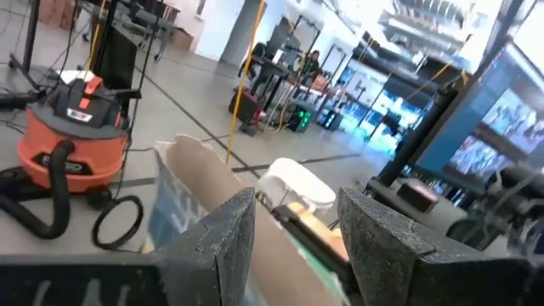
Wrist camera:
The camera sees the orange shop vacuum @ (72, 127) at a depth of 4.4 ft.
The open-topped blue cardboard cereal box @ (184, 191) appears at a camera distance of 0.8 ft.
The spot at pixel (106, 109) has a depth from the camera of 4.8 ft.
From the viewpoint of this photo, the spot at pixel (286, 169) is 5.9 ft away.
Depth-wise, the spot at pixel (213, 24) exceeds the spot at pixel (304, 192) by 14.3 ft.
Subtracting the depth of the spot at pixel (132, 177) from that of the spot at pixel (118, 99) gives -1.3 ft.
